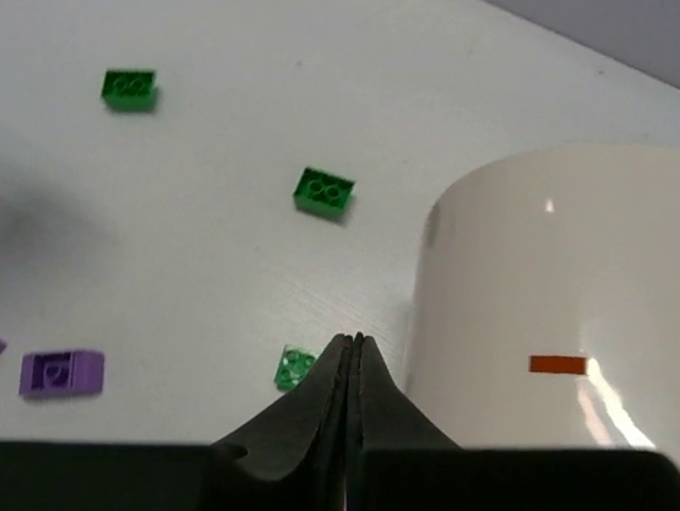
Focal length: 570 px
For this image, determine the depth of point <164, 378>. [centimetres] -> around 47.0cm
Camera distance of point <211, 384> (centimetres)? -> around 46.6cm
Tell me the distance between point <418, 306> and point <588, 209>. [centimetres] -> around 10.9cm
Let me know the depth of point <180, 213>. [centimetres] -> around 52.6cm
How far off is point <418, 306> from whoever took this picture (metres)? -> around 0.318m
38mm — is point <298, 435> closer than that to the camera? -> no
